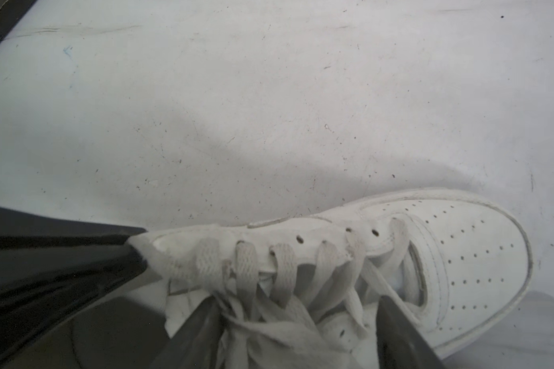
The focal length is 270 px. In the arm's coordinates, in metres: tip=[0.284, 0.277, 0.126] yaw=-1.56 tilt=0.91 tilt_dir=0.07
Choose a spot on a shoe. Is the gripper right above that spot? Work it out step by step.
Shoe: at (431, 247)
Spot straight below the gripper: (300, 310)
Gap right in the image ≈ 0.068 m
Gap up in the image ≈ 0.027 m
Image right, in the arm's axes = (cos(yaw), sin(yaw)) = (cos(-1.56), sin(-1.56)) = (0.011, -1.000)
Image up, in the arm's axes = (-sin(yaw), cos(yaw)) = (1.000, 0.011)
Move = gap right × image right + gap up × image up = 0.068 × (0.011, -1.000) + 0.027 × (1.000, 0.011) = (0.028, -0.068) m
Target = tip + move = (0.284, 0.277) + (0.028, -0.068) = (0.312, 0.209) m
Distance to move = √(0.028² + (-0.068)²) = 0.074 m
Lined up (within 0.02 m)? 0.074 ≥ 0.02, so no
